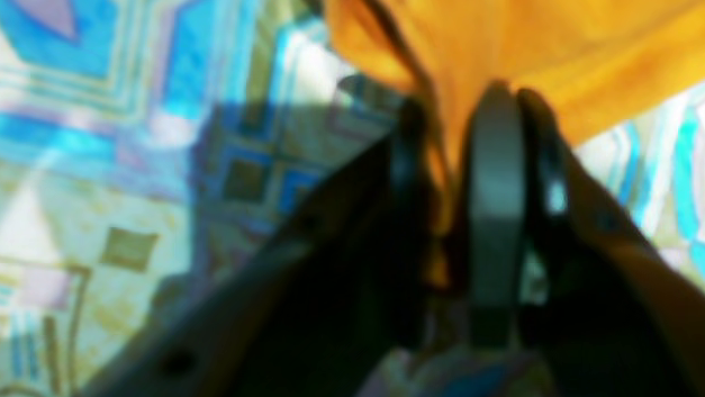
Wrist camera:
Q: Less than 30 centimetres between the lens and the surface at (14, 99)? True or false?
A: True
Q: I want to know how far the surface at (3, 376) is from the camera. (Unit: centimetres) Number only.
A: 12.4
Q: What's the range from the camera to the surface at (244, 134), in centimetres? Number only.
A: 11.2
